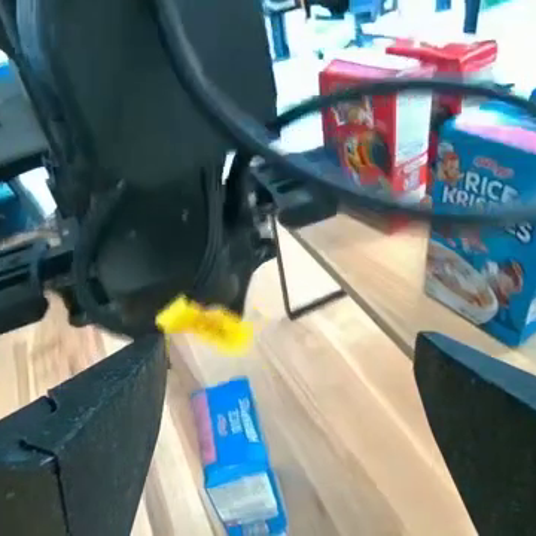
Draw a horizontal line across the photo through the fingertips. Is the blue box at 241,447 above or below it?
below
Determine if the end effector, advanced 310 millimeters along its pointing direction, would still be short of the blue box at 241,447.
nope
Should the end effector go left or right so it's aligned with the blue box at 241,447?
left
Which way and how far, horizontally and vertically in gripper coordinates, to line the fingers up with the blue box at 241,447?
17 millimeters to the left, 149 millimeters down
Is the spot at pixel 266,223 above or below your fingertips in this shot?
above
